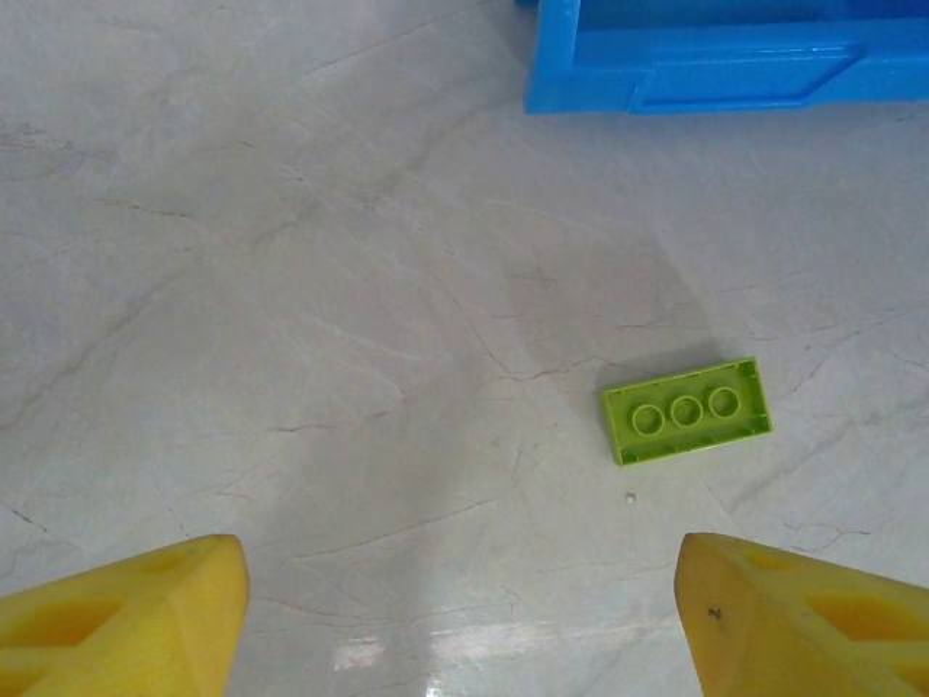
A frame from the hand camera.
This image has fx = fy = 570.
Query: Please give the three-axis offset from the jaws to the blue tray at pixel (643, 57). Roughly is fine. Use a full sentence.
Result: The TCP reaches the blue tray after a tool-frame translation of 63 mm to the right, 78 mm up and 146 mm forward.
